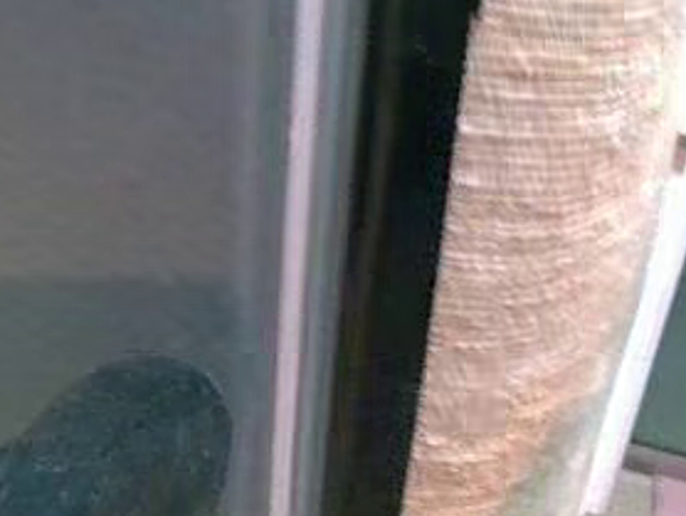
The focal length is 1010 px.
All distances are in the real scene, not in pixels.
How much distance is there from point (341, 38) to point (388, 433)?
0.057m

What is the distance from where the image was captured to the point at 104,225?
0.449ft

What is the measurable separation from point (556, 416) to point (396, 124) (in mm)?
59

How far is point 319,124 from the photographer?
0.123 meters

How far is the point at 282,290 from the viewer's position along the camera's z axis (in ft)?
0.441

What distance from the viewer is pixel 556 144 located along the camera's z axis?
126mm

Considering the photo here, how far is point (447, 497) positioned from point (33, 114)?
0.080m

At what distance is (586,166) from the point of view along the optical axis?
0.428ft

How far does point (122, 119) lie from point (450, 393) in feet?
0.188

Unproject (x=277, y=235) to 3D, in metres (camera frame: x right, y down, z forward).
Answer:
(-0.008, -0.003, 0.131)

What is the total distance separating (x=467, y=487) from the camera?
0.151 metres

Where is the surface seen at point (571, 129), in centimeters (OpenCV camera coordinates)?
(2.9, -1.6, 12.6)

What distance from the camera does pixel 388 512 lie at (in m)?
0.150

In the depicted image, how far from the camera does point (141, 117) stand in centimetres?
12.8

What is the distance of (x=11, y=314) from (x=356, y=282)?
0.052m

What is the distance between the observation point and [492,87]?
0.390 feet

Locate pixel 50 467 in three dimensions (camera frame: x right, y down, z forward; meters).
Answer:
(-0.022, 0.016, 0.075)
